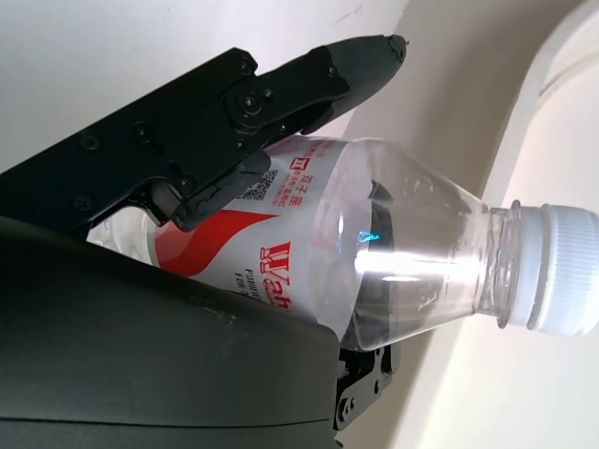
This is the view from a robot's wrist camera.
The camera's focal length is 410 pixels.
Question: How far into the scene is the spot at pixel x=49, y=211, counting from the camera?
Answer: 0.069 meters

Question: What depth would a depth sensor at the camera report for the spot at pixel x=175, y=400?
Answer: 0.062 meters

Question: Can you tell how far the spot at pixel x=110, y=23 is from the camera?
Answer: 0.221 meters

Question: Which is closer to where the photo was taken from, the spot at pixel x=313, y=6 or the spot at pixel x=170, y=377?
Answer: the spot at pixel x=170, y=377

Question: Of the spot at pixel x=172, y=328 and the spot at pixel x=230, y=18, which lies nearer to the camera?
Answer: the spot at pixel x=172, y=328

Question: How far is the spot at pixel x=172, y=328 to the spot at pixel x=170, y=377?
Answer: 0.007 meters

